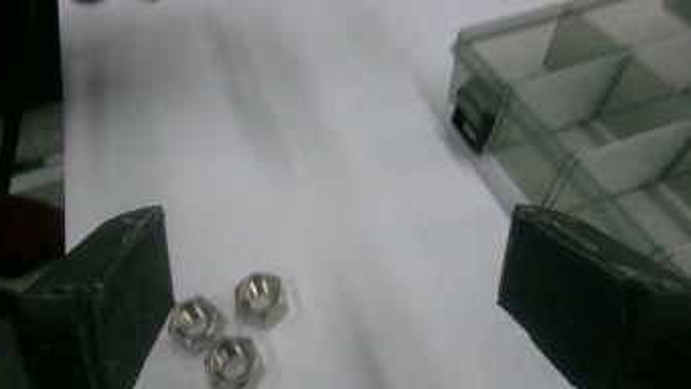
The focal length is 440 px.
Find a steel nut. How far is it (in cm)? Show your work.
Position in the image: (197, 321)
Opposite edges: (180, 341), (212, 304)
Apparent size = sqrt((212 - 180)^2 + (341 - 304)^2) = 49 px
True size: about 2.0 cm
Distance = focal length * true size / apparent size = 440 * 2.0 / 49 = 18.0 cm
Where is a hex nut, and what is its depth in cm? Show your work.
Position in the image: (232, 361)
Opposite edges: (206, 371), (260, 361)
Apparent size = sqrt((260 - 206)^2 + (371 - 361)^2) = 55 px
True size: about 2.2 cm
Distance = focal length * true size / apparent size = 440 * 2.2 / 55 = 17.6 cm
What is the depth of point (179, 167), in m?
0.254
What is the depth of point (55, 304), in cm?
6.4
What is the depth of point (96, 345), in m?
0.067
